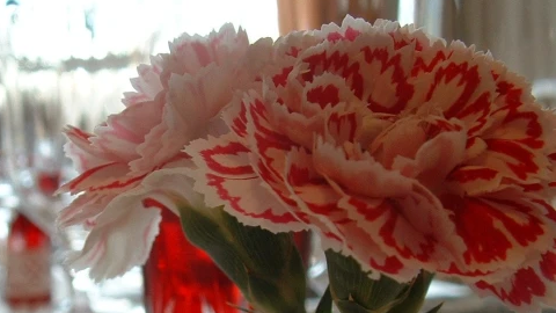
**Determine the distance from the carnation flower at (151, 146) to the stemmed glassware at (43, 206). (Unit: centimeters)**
Roughly 44.5 cm in a straight line.

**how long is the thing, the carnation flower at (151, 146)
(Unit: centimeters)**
Approximately 7.7 cm.

